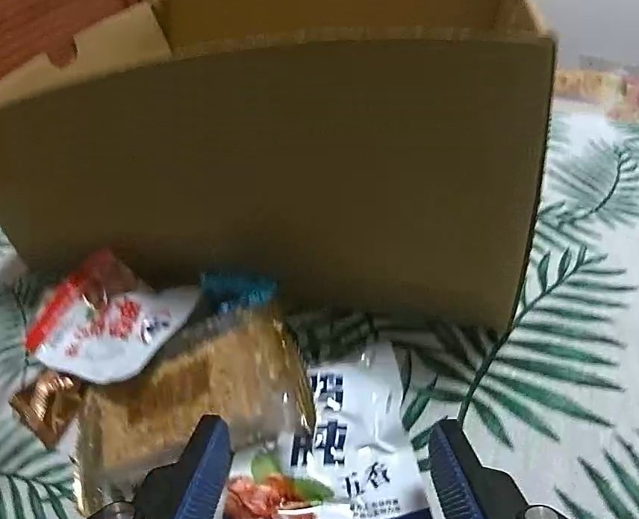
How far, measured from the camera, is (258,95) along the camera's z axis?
13.6 centimetres

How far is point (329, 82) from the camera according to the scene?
127mm

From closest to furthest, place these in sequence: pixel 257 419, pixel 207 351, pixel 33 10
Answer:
pixel 257 419, pixel 207 351, pixel 33 10

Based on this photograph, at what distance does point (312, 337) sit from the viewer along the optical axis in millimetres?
198

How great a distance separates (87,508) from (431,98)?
0.181 m

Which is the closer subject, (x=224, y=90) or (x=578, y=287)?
(x=224, y=90)

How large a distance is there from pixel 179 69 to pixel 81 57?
22.7 cm

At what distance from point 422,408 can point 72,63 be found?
32.5 centimetres

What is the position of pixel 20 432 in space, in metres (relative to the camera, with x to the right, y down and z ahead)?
(-0.148, 0.080, 0.179)

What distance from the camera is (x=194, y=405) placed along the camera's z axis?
5.72 inches

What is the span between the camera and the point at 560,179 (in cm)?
25.7

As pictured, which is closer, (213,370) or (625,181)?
(213,370)

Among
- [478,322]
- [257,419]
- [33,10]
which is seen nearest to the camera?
[257,419]

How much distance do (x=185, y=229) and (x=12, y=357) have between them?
0.138 metres

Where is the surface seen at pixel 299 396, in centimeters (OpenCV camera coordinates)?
(-0.7, 4.5, 14.6)

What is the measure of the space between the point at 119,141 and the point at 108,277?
80mm

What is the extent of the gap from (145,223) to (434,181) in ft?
0.423

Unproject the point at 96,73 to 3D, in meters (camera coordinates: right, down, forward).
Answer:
(-0.080, -0.069, 0.144)

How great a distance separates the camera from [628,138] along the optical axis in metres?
0.286

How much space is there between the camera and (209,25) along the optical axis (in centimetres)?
35.7

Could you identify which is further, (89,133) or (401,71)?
(89,133)

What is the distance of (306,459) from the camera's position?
0.140 meters

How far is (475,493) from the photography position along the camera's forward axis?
81mm
